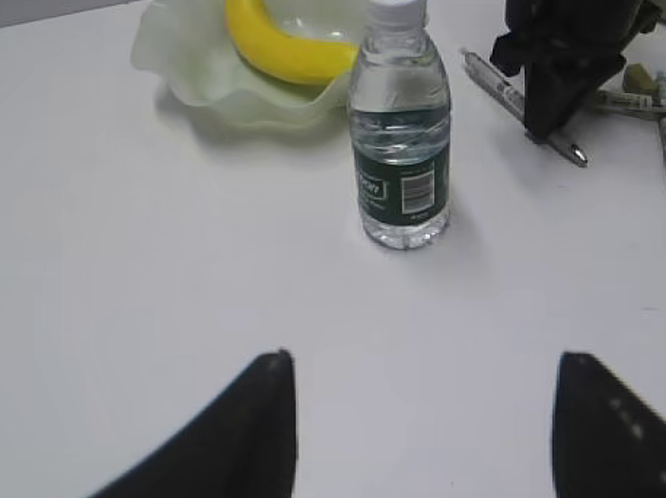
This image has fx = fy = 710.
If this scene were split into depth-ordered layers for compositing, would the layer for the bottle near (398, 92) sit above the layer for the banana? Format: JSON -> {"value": "yes"}
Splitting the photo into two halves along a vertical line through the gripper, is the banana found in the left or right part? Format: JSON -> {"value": "left"}
